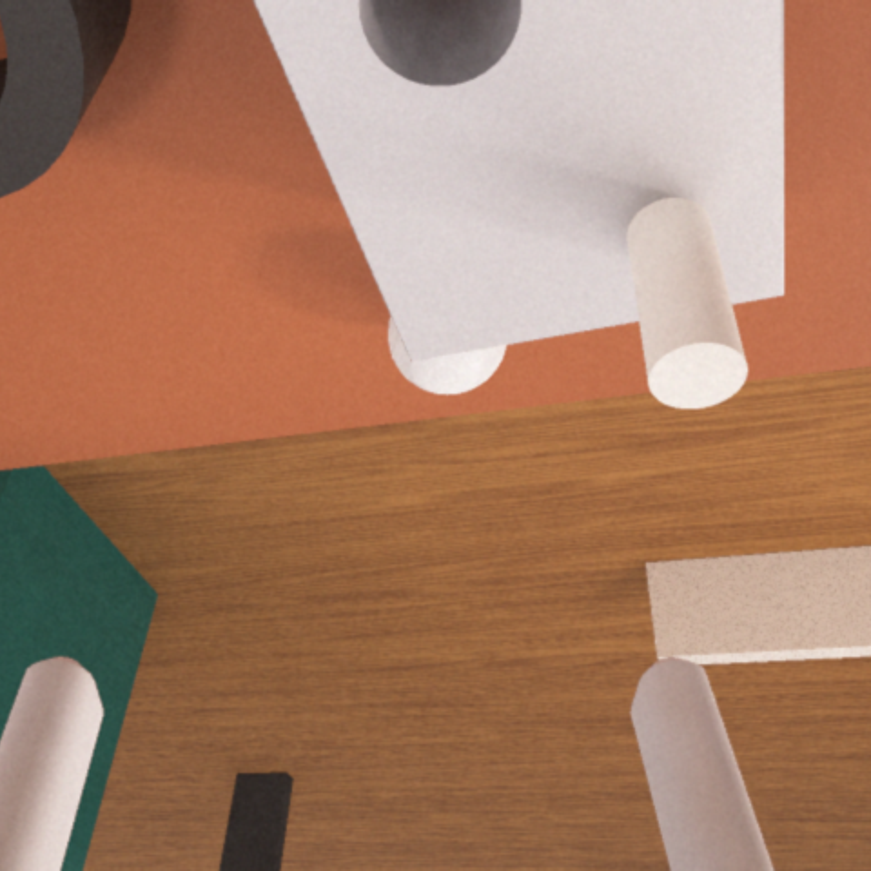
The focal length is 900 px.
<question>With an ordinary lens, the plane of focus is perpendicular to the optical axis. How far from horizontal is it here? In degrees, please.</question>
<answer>Approx. 50 degrees</answer>
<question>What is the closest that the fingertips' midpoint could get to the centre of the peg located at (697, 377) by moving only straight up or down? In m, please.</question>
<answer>Approx. 0.071m</answer>
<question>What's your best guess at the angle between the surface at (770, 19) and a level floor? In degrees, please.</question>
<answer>Approx. 0 degrees</answer>
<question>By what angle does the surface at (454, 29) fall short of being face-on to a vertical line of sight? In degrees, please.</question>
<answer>Approx. 90 degrees</answer>
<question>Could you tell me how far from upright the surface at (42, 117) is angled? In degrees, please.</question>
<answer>Approx. 90 degrees</answer>
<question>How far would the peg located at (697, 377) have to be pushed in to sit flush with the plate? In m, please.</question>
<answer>Approx. 0.050m</answer>
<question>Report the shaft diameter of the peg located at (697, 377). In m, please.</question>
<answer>Approx. 0.020m</answer>
